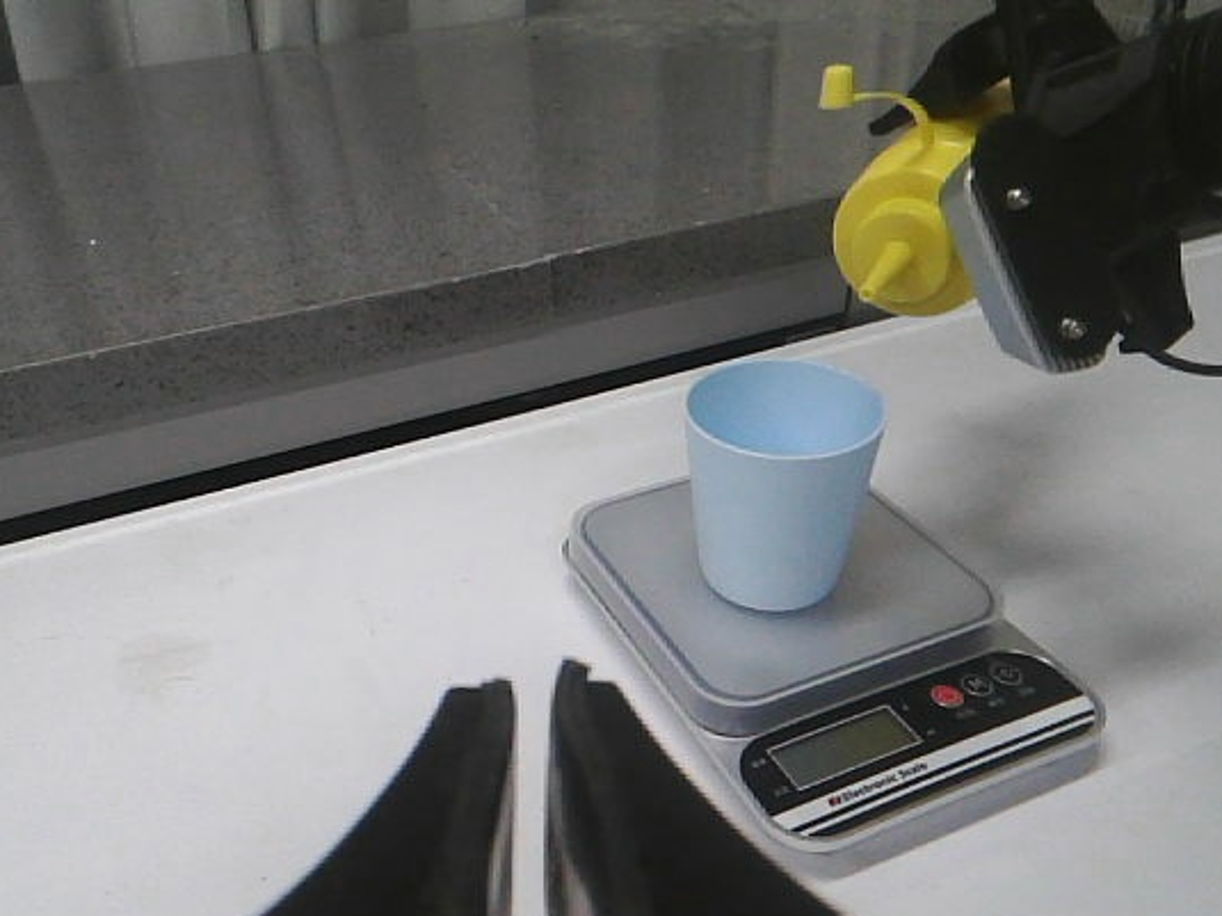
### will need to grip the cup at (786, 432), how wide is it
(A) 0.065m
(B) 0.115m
A

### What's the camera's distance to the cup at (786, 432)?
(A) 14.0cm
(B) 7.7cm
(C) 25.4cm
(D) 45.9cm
D

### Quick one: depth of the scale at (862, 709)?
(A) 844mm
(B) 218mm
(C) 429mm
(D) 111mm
C

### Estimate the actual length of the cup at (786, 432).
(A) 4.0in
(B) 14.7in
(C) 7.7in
A

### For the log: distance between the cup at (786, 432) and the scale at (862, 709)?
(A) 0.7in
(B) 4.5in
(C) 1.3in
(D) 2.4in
B

